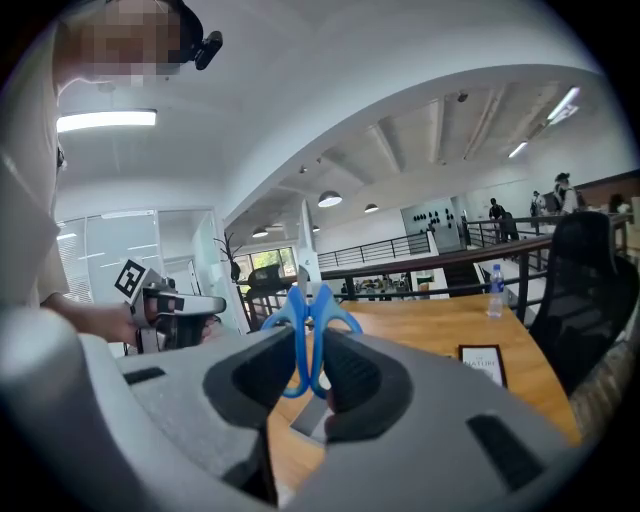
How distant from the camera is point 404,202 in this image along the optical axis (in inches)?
210.17

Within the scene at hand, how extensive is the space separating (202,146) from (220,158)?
0.41m

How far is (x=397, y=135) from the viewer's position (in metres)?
3.12

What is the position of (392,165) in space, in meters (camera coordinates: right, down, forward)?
(2.820, -3.228, 4.608)

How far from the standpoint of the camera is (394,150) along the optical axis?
3.79 m

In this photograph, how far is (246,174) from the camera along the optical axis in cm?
181.4

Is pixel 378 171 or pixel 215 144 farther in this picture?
pixel 378 171

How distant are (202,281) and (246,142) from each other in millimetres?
3032

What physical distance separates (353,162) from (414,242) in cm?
412.7

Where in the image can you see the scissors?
(293, 308)

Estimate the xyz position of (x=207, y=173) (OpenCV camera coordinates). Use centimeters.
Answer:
(-191.8, -146.9, 218.4)

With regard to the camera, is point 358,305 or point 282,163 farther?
point 282,163

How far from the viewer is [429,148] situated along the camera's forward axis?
3616 millimetres

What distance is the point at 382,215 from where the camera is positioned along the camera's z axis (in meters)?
6.07

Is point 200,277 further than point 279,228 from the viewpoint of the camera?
No

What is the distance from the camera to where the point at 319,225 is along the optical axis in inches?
290.04

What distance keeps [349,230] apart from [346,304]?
20.369 feet

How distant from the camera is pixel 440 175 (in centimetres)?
435.6
